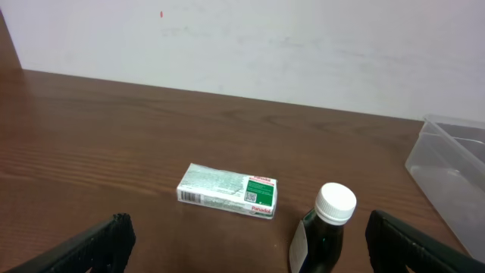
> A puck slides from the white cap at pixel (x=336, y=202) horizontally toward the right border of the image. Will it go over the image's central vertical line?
no
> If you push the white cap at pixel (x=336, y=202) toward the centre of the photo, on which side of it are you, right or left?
right
